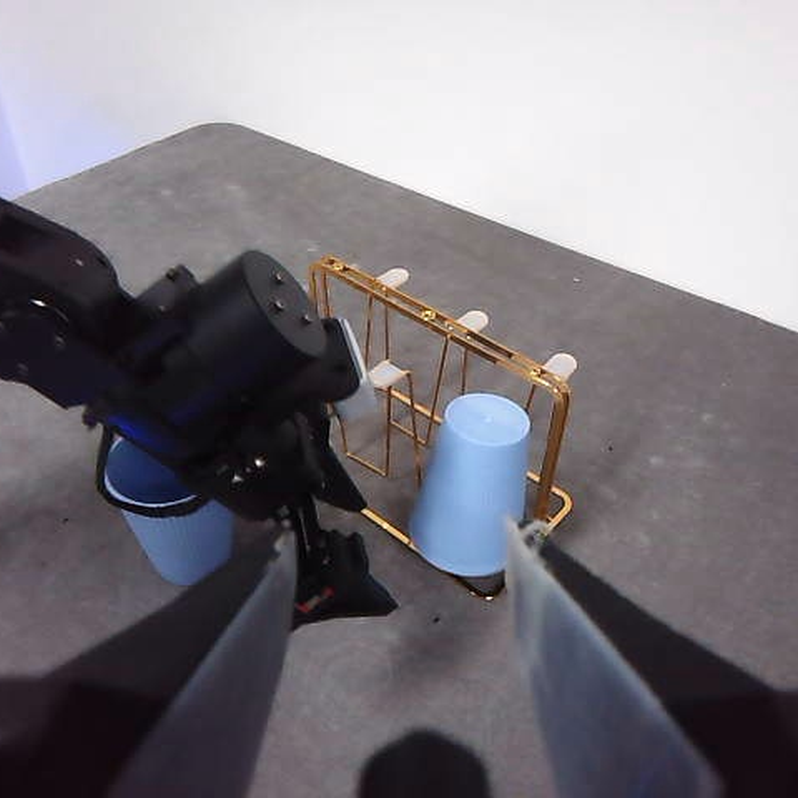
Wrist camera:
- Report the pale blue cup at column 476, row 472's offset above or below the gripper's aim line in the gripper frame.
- 142 mm down.
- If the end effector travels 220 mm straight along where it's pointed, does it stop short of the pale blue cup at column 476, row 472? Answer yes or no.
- Yes.
